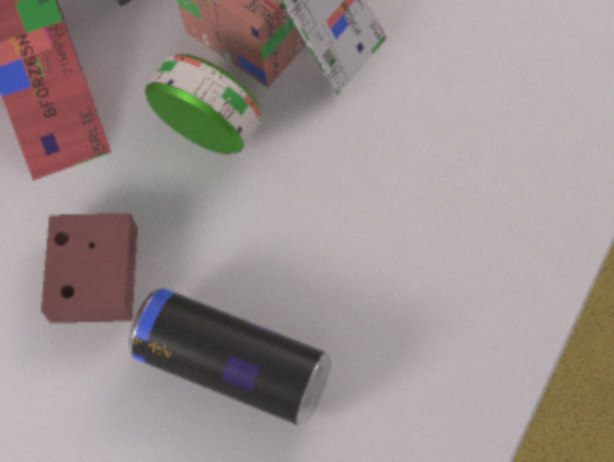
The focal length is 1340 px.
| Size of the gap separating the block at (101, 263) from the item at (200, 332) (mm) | 15 mm |
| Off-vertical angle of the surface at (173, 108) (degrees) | 0 degrees |
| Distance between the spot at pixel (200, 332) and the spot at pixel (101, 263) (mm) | 98 mm |
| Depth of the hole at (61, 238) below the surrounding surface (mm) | 9 mm |
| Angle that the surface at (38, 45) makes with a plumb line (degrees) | 65 degrees |
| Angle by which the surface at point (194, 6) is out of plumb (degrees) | 0 degrees |
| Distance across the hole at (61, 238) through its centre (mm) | 11 mm |
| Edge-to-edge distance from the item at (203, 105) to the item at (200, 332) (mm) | 115 mm |
